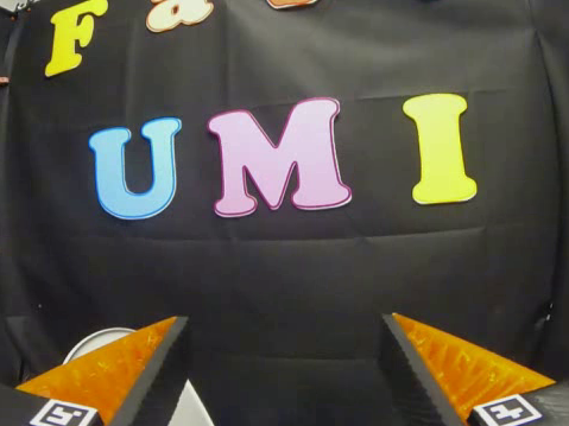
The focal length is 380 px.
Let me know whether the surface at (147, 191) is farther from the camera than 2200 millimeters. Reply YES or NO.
NO
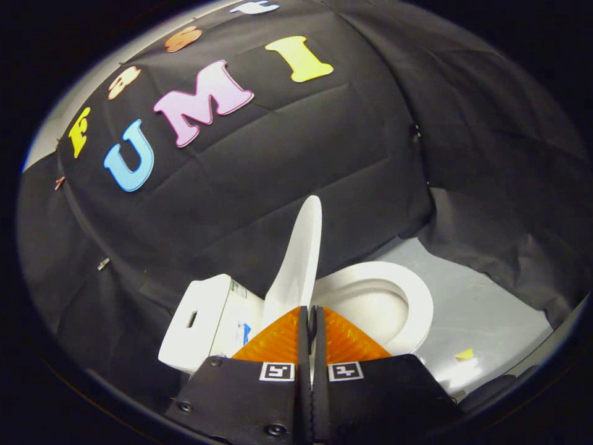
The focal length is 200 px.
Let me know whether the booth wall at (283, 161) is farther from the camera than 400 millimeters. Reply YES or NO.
YES
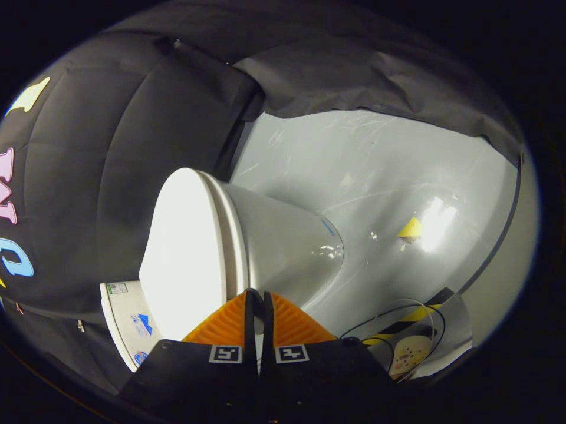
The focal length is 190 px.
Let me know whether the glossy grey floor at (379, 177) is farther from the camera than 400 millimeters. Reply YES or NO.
YES
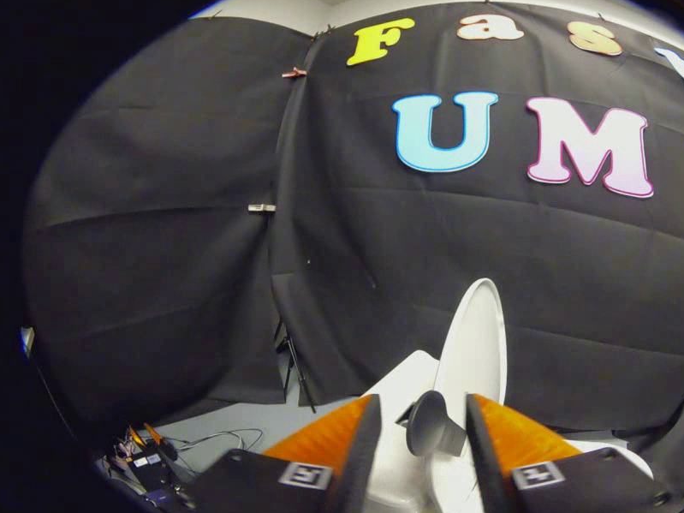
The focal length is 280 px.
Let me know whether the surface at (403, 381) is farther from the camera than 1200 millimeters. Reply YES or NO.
NO
